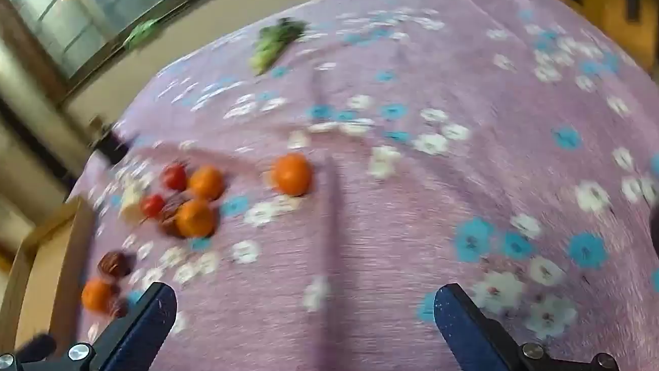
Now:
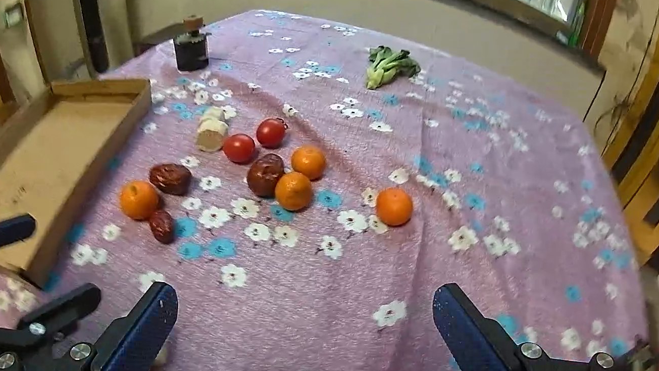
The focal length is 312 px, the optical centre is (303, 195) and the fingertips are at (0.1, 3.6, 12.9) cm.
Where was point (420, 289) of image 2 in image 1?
[346, 247]
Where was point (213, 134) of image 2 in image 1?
[131, 208]
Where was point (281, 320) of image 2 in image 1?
[220, 347]
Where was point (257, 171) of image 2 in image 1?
[164, 219]
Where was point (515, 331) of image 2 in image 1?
[495, 231]
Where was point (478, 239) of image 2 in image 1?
[403, 150]
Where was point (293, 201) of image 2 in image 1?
[197, 229]
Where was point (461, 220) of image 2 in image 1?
[373, 142]
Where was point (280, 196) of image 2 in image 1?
[188, 230]
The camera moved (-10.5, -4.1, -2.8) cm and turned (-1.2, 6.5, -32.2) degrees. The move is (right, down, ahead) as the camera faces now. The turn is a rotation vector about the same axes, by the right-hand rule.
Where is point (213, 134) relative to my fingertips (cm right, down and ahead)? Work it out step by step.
Match in image 1: (131, 208)
Lens distortion: too large to triangulate
Depth by eye ≈ 31.4 cm
Right of the camera ≈ -9.4 cm
Down from the camera ≈ -6.4 cm
Offset = (right, down, depth) - fingertips = (-9.4, -6.4, 31.4) - (0.1, 3.6, 12.9) = (-9.5, -10.0, 18.5) cm
If I closed now, would that point be between the fingertips? no
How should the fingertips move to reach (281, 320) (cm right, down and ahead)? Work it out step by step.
Match in image 1: (220, 347)
Lens distortion: too large to triangulate
Depth by eye ≈ 20.5 cm
Right of the camera ≈ -1.5 cm
Down from the camera ≈ 8.7 cm
Offset = (right, down, depth) - fingertips = (-1.5, 8.7, 20.5) - (0.1, 3.6, 12.9) = (-1.6, 5.1, 7.6) cm
If I closed now, would that point be between the fingertips? no
